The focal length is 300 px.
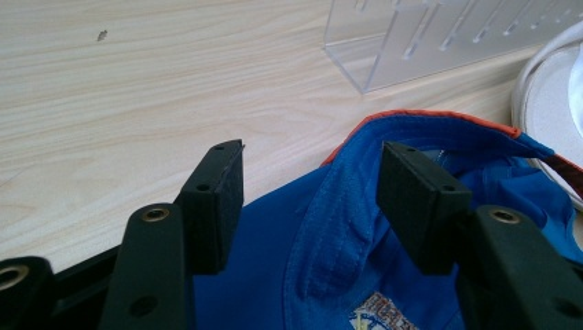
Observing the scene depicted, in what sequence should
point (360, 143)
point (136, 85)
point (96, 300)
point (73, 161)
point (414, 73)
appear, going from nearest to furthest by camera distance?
point (96, 300), point (360, 143), point (73, 161), point (136, 85), point (414, 73)

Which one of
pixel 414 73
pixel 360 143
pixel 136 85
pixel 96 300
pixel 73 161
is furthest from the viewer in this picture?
pixel 414 73

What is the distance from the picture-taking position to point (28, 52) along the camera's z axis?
0.710ft

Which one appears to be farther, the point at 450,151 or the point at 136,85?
the point at 136,85

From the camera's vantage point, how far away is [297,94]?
0.225 metres

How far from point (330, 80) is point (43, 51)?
0.709 feet

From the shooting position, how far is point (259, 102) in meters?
0.215

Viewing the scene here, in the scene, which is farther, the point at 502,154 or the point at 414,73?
the point at 414,73

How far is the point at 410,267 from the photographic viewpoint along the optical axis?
136 mm

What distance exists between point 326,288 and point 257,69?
173 millimetres

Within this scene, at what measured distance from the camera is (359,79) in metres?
0.241

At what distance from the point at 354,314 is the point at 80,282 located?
11.5 cm

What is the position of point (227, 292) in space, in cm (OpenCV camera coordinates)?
(-2.6, 5.2, 12.2)

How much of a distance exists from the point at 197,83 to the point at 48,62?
4.20 inches

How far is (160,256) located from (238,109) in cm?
16.1

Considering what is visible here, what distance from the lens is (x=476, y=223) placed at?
6.9 centimetres

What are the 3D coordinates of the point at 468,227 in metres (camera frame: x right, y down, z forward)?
(0.043, 0.015, 0.072)

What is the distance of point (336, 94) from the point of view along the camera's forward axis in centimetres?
23.0

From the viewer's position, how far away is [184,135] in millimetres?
191

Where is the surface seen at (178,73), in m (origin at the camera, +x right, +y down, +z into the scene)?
(-0.085, -0.069, 0.223)

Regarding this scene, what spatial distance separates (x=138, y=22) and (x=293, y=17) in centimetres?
13.8

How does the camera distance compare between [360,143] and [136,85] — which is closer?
[360,143]

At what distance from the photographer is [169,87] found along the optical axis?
0.213m
